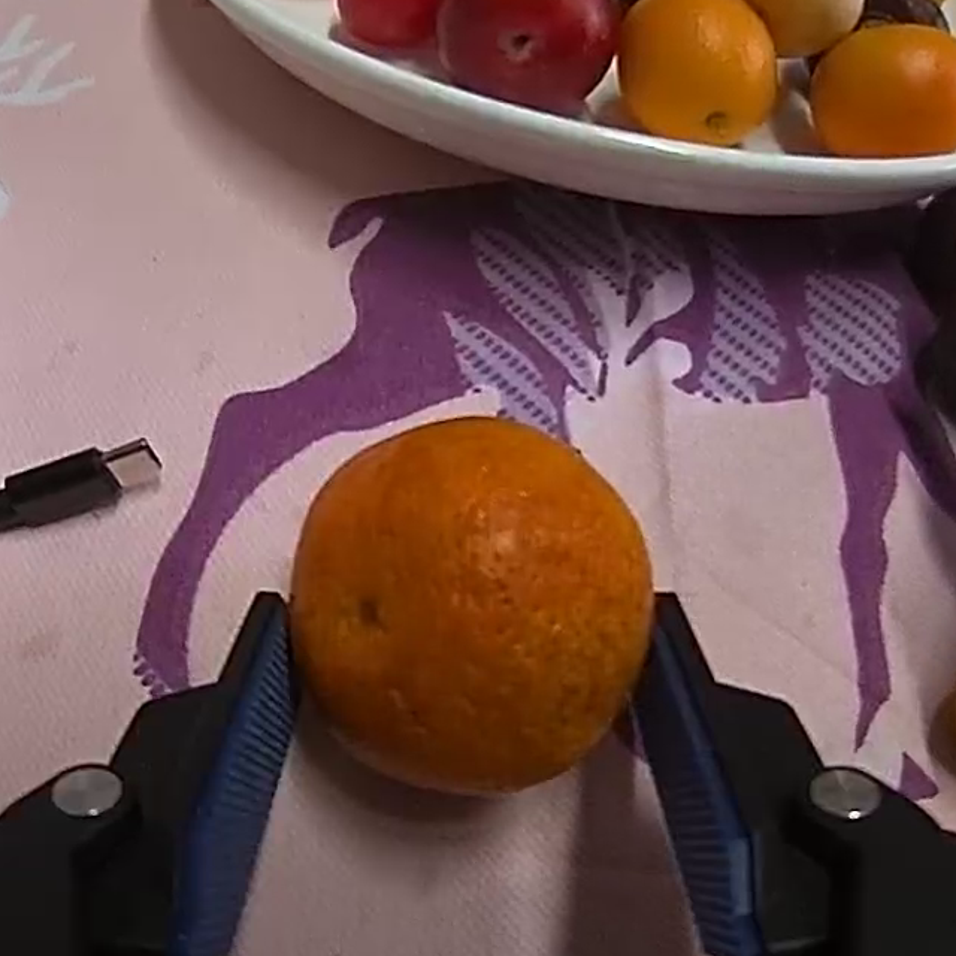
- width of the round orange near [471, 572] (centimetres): 4.2
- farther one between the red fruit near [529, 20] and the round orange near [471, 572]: red fruit
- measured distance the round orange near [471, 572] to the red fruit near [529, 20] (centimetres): 12.2
